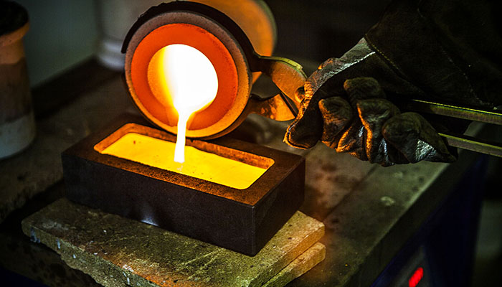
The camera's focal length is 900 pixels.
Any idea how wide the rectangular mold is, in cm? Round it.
Roughly 7 cm
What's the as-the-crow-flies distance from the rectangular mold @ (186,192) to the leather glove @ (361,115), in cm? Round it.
Roughly 15 cm
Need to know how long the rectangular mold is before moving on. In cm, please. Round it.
Roughly 18 cm
